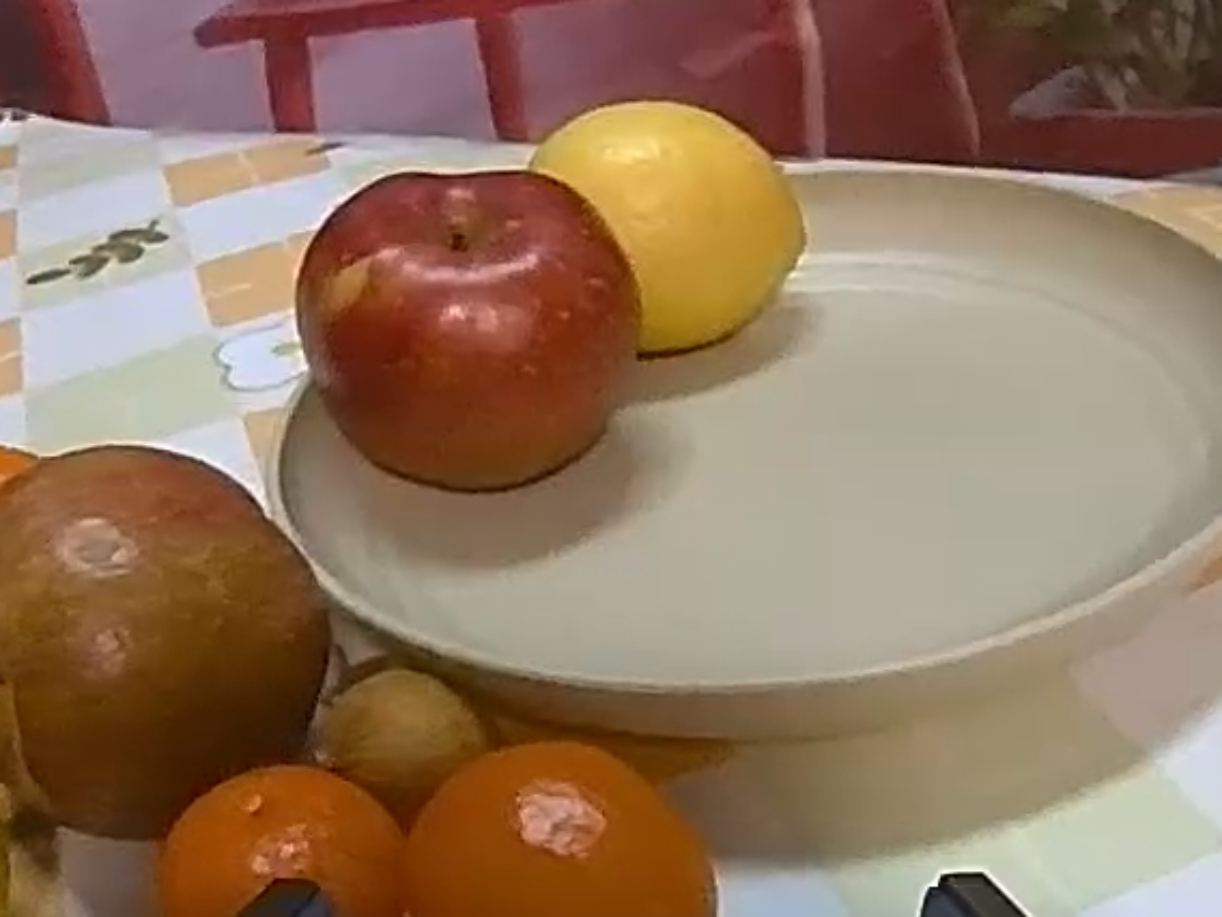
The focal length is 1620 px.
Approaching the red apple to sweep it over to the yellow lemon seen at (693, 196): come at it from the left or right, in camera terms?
left
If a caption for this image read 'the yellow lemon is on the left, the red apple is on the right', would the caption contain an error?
yes
